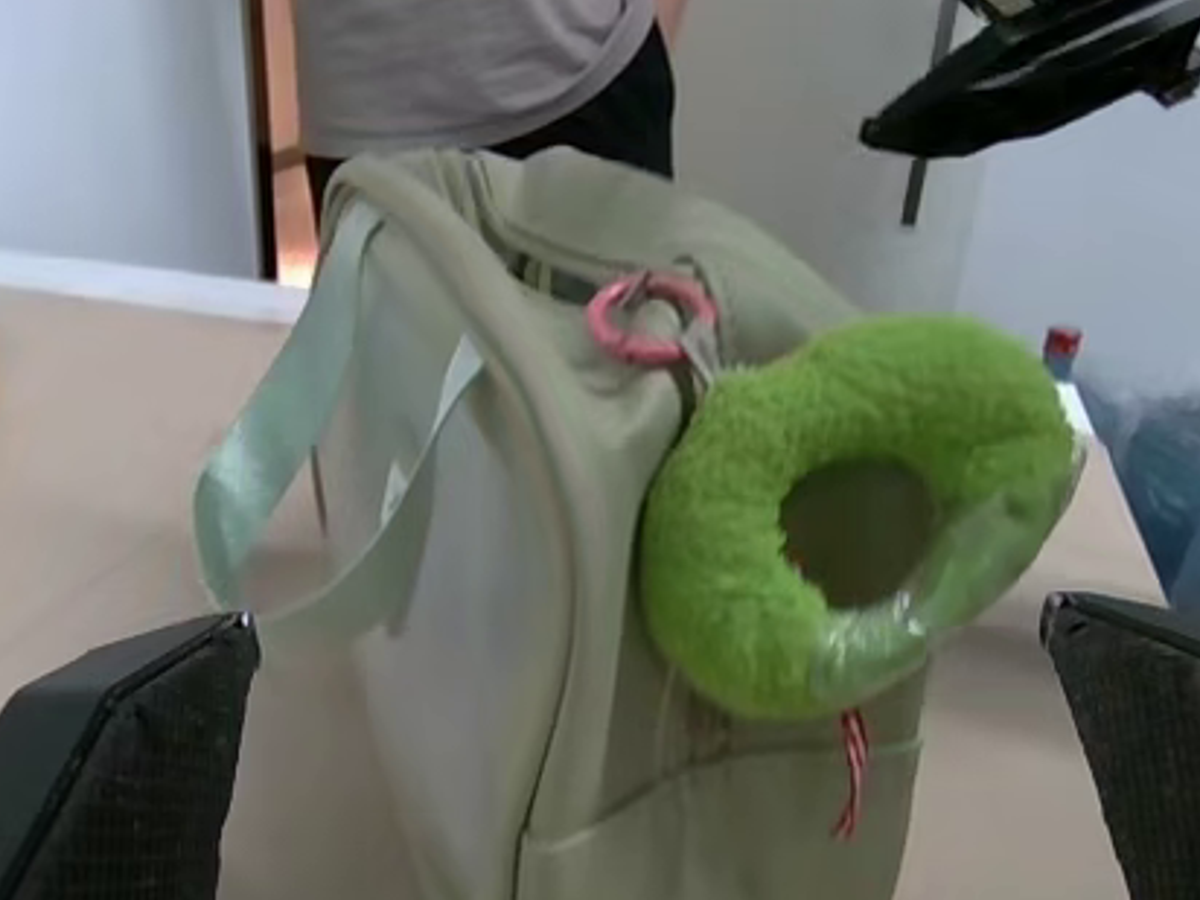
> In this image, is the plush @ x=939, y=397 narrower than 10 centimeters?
yes
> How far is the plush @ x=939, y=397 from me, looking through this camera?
20.1 centimeters
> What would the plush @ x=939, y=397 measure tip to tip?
8.3 centimeters
